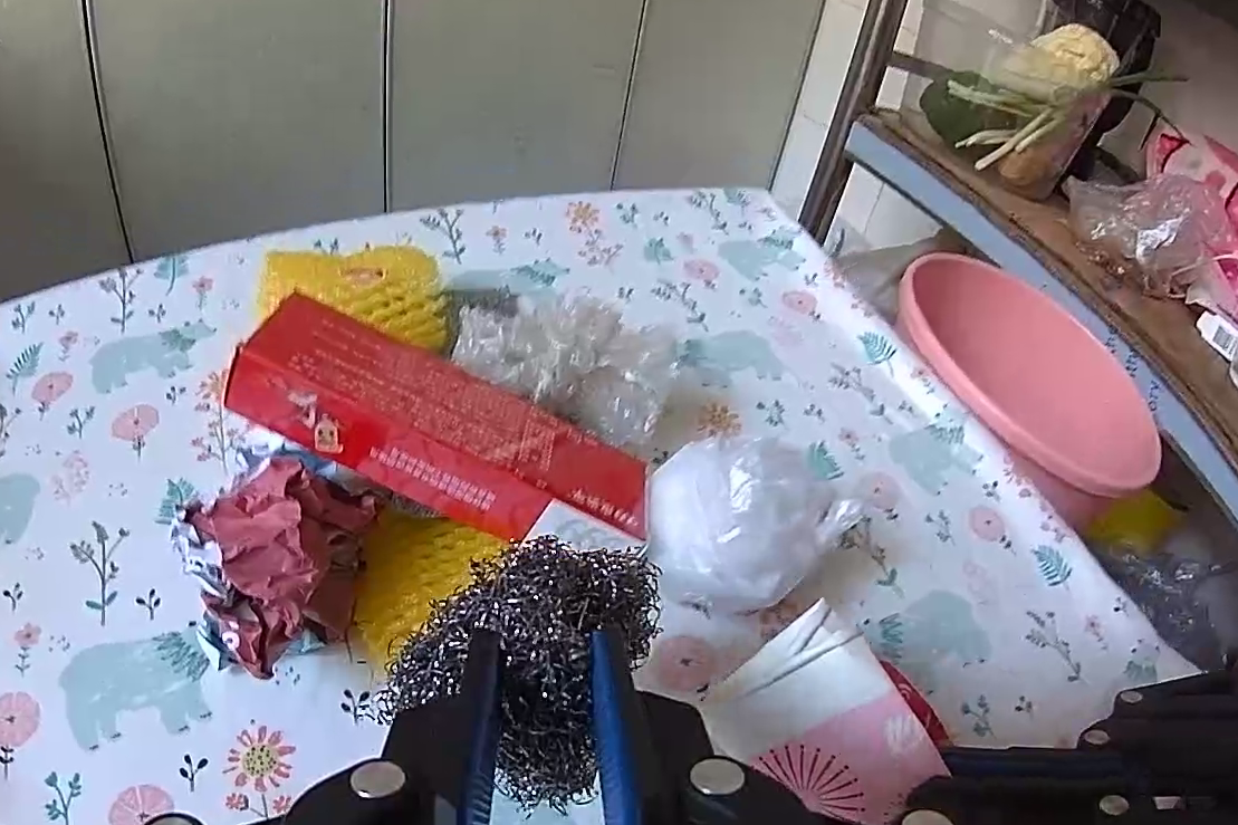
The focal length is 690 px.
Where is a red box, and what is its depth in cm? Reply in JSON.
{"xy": [315, 376], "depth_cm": 19.1}
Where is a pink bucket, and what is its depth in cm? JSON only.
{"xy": [1009, 351], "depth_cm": 46.4}
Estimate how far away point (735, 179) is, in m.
1.206
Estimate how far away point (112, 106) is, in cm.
65.8
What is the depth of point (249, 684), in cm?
19.5
